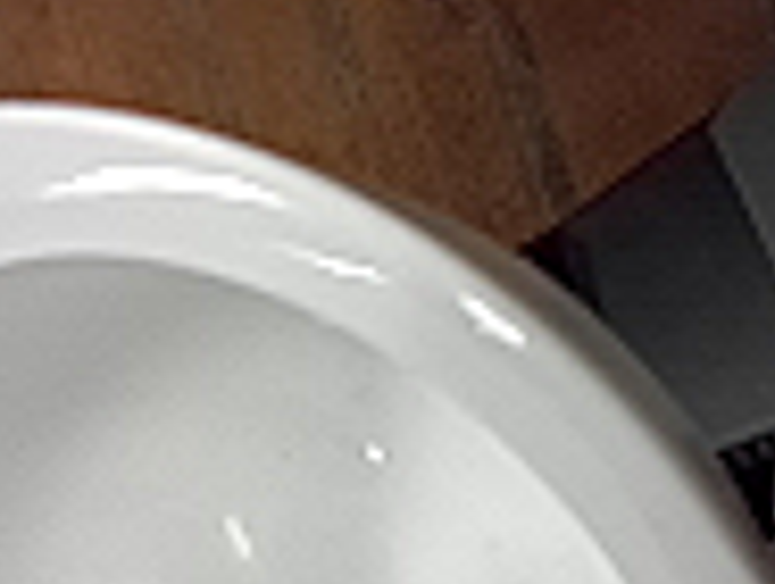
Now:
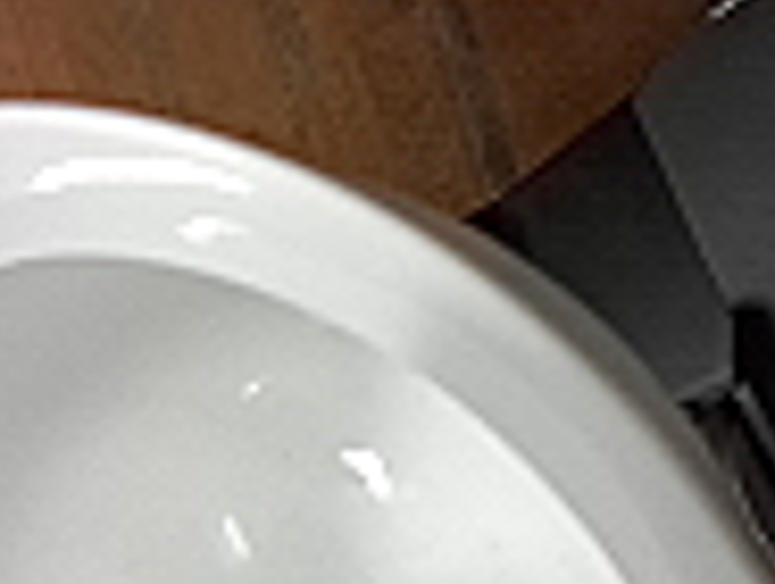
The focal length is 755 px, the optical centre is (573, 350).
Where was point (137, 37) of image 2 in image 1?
[194, 55]
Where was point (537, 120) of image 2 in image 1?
[595, 138]
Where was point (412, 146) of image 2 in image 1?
[467, 163]
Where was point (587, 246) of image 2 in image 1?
[657, 273]
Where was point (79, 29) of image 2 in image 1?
[137, 47]
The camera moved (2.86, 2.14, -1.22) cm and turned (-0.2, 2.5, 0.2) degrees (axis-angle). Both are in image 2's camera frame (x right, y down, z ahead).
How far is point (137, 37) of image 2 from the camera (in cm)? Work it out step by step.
Match in image 1: (194, 55)
Lens distortion: small
With the camera's turn undone = (194, 55) rotated by (0.2, -2.5, -0.2) degrees = (150, 46)
Disparity in x = 150 - 137 = 13 px
Pixels from centre = 150 - 573 = -423 px
Depth = (focal length * move right - pixels from centre * move ahead) / disparity = (755 * 2.86 - (-423) * (-1.22)) / 13 = (2159.3 - 516.06) / 13 = 1643.24 / 13 = 126.4 cm
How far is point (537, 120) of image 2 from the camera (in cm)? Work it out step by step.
Match in image 1: (595, 138)
Lens distortion: small
With the camera's turn undone = (595, 138) rotated by (0.2, -2.5, -0.2) degrees = (561, 135)
Disparity in x = 561 - 537 = 24 px
Pixels from centre = 561 - 573 = -12 px
Depth = (focal length * move right - pixels from centre * move ahead) / disparity = (755 * 2.86 - (-12) * (-1.22)) / 24 = (2159.3 - 14.64) / 24 = 2144.66 / 24 = 89.4 cm
